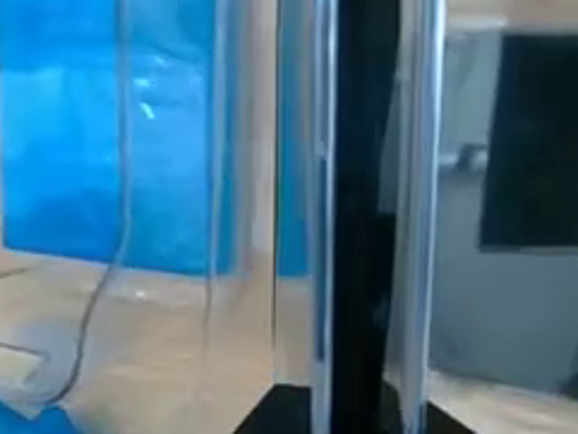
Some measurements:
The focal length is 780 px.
A string stretched from the spot at pixel 509,209 to the spot at pixel 97,281 would measure 209 millimeters.
Going straight from the spot at pixel 185,432 to the spot at pixel 118,305 covers 71 millimeters.
From the camera's viewpoint, the farther of the spot at pixel 97,281 and the spot at pixel 569,382 is the spot at pixel 97,281.
Of the spot at pixel 360,10 and the spot at pixel 185,432, nearest the camera position is the spot at pixel 360,10.
The distance from the camera to the spot at pixel 118,305 is 380 millimeters.
The camera depth at the spot at pixel 140,377 is 377 millimeters.
